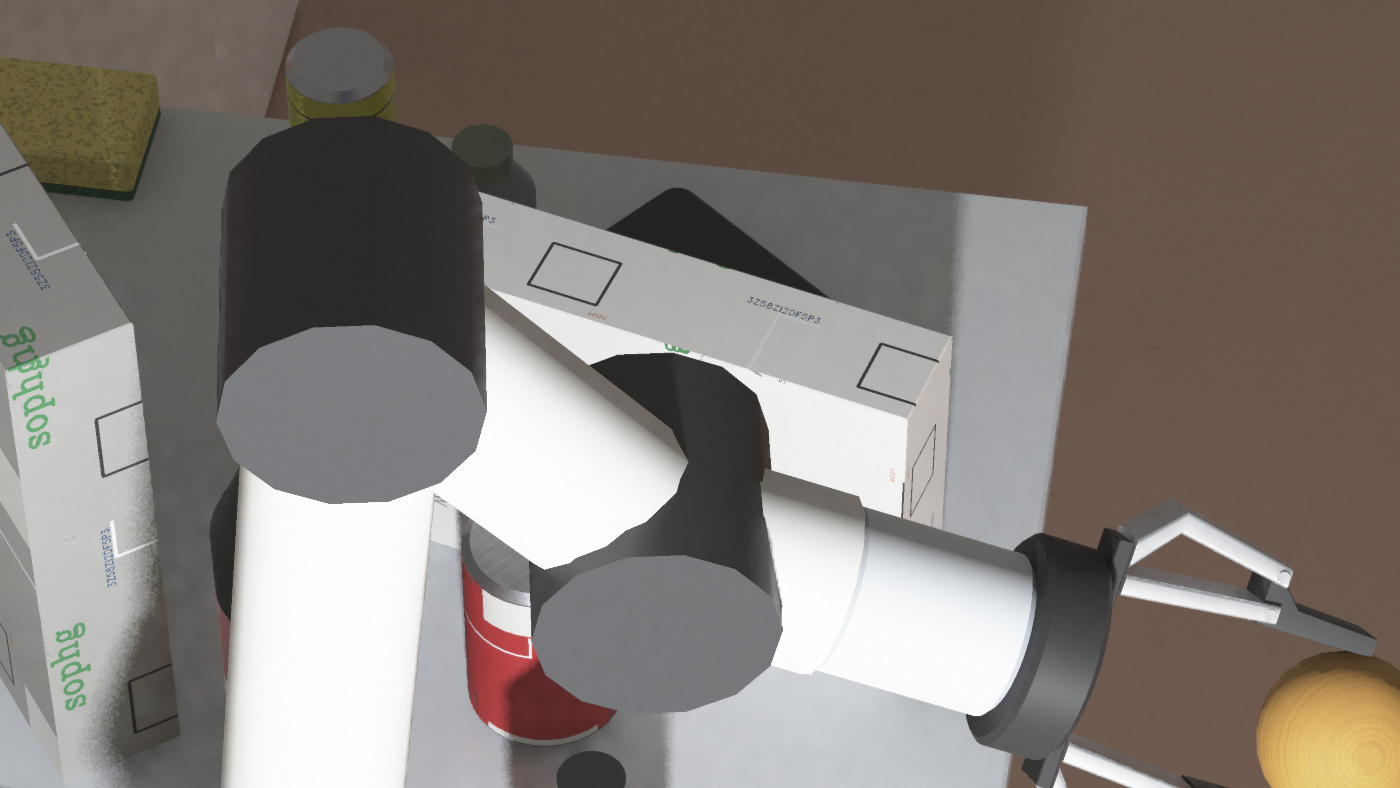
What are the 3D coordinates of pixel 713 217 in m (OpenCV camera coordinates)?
(0.007, -0.090, 2.663)

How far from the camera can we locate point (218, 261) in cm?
265.3

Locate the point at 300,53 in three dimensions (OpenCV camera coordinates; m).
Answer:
(-0.196, -0.167, 2.563)

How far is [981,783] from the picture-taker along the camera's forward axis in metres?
2.429

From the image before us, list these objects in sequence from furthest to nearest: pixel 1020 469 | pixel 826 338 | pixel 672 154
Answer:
pixel 672 154, pixel 1020 469, pixel 826 338

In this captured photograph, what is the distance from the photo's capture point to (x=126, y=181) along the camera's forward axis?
8.759 ft

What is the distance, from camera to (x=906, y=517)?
7.802 feet

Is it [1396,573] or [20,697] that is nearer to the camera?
[20,697]

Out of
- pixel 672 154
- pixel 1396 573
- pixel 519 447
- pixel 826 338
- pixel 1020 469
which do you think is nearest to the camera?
pixel 519 447

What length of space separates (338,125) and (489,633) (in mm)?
649

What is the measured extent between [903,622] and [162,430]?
75.9cm

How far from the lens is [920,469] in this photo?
2.376m

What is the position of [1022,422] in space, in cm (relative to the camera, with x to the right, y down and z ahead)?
(15.9, 1.4, 258.0)

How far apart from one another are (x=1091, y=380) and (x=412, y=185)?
1.939 meters

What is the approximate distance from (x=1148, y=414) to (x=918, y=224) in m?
0.997

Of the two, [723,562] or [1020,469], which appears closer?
[723,562]

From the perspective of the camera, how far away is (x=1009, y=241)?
8.739 feet

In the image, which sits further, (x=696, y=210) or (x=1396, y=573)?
(x=1396, y=573)

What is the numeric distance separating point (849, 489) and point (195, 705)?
1.095 ft

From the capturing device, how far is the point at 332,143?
176.8 cm

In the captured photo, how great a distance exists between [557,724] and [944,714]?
18.4cm

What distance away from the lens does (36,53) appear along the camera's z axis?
143.85 inches

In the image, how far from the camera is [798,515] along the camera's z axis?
1893mm
